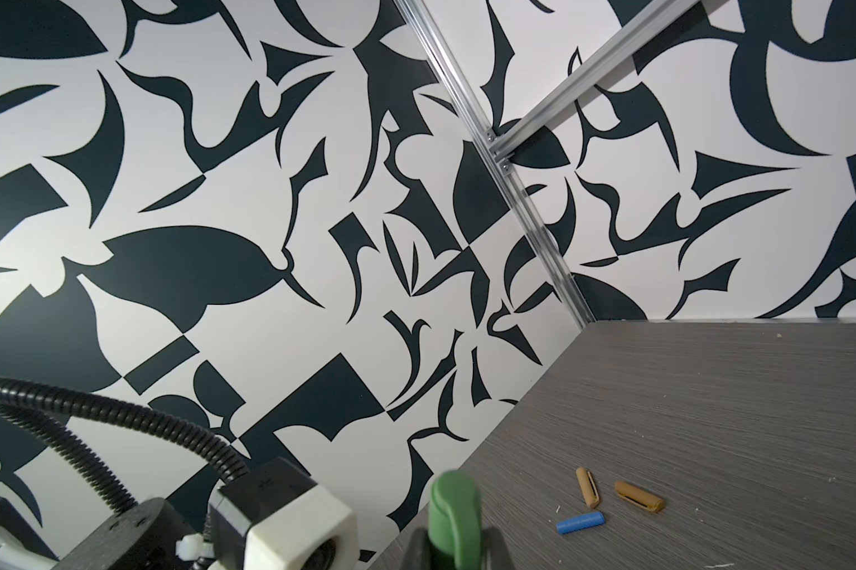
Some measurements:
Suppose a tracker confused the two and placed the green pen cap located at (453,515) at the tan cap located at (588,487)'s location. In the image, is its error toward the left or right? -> right
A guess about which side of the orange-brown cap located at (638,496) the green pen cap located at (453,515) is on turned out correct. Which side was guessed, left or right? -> left
